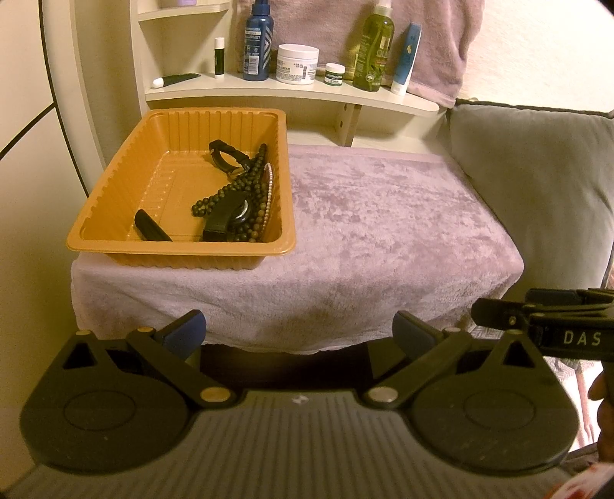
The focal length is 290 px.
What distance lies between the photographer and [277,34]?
36.9cm

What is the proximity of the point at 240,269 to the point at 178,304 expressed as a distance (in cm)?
8.7

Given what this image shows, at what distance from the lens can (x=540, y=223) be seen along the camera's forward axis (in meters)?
0.329

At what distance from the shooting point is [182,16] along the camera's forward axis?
1.077 ft

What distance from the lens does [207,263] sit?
266 millimetres

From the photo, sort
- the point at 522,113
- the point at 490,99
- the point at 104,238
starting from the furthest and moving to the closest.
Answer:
the point at 490,99 > the point at 522,113 > the point at 104,238

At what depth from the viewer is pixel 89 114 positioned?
0.394 meters

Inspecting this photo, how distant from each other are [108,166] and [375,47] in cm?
41.6

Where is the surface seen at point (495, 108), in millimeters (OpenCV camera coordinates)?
(367, -257, 404)

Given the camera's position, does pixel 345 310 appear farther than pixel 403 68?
No

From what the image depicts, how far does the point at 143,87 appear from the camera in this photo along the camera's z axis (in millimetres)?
337

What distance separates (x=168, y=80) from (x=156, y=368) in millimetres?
450

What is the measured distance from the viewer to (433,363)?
0.224ft

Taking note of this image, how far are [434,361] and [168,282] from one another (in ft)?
0.872

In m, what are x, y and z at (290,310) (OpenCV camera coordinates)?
(-0.013, 0.074, 0.310)

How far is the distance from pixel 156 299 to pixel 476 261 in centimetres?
40.4

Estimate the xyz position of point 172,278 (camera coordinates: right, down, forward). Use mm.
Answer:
(-132, 35, 269)

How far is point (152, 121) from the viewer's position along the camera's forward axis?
358mm

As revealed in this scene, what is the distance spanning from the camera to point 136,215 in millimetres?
284

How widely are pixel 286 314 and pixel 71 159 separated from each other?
1.773 ft

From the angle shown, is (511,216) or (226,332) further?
(511,216)

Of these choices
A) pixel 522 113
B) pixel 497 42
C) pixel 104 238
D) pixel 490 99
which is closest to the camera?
pixel 104 238

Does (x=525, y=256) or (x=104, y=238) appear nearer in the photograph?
(x=104, y=238)
